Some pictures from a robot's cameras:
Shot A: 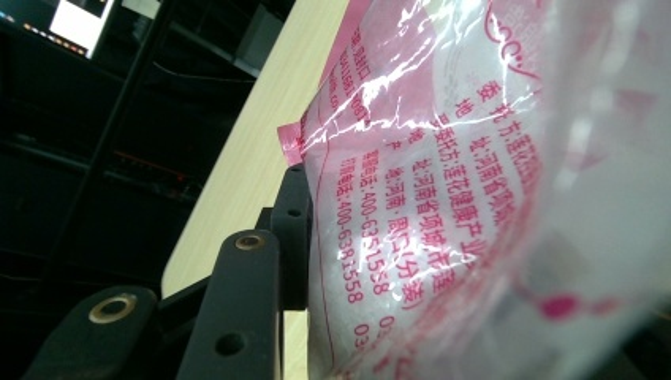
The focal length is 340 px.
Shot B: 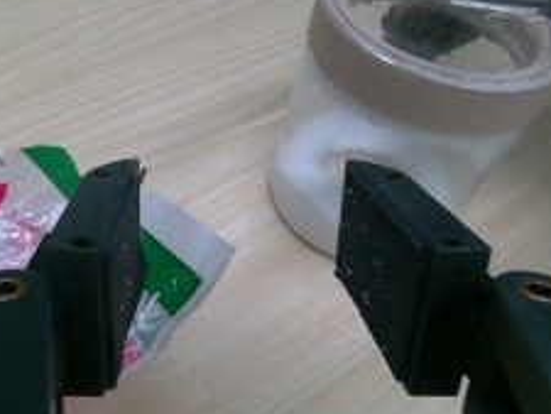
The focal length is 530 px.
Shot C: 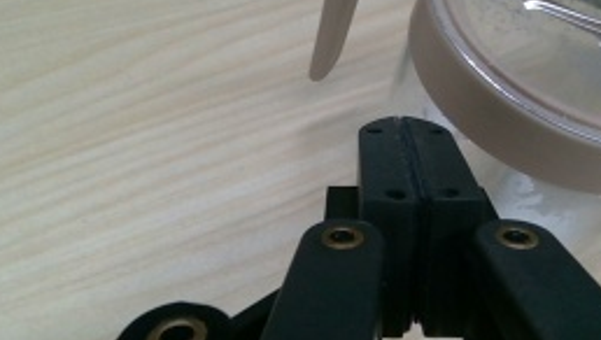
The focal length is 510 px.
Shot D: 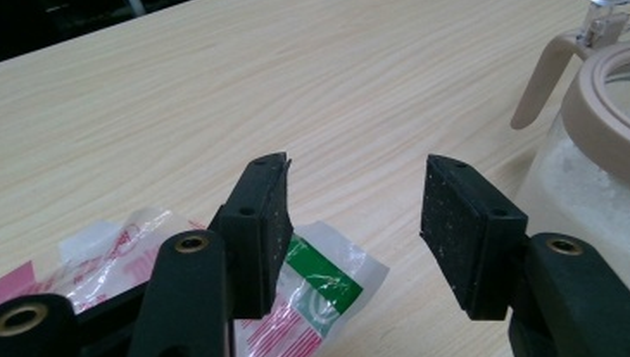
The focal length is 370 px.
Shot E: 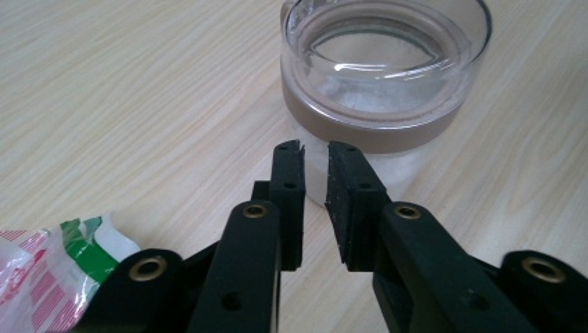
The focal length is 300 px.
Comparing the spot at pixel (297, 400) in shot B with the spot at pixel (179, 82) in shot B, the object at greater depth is the spot at pixel (179, 82) in shot B.
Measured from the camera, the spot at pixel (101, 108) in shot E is 0.24 m away.
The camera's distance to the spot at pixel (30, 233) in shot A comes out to 1.48 m.
